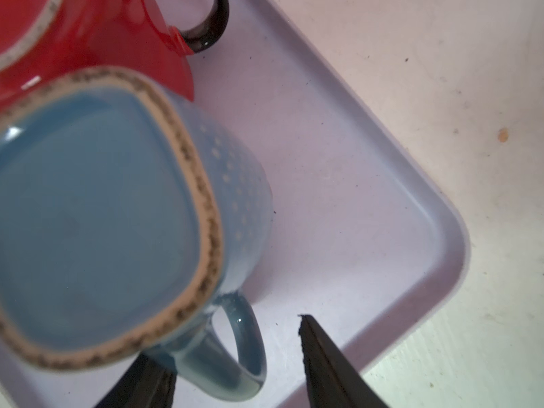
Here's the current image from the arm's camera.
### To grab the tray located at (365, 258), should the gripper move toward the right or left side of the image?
right

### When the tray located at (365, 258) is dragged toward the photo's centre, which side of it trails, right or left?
right

